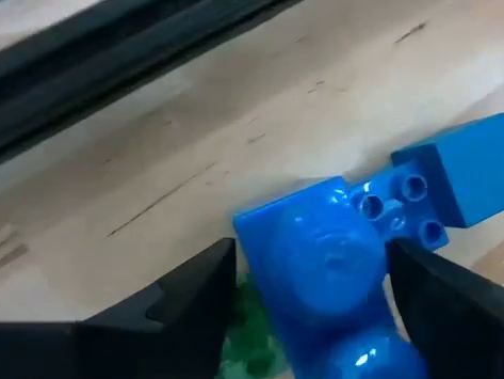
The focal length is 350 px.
> How far away along the pointing direction is the blue block at 472,160 from the gripper fingertips?
The blue block at 472,160 is 1.0 centimeters ahead.
> How much should the claw move across and up or down to aim at the blue block at 472,160?
Move 4.9 centimeters to the right and 2.8 centimeters up to align with the blue block at 472,160.
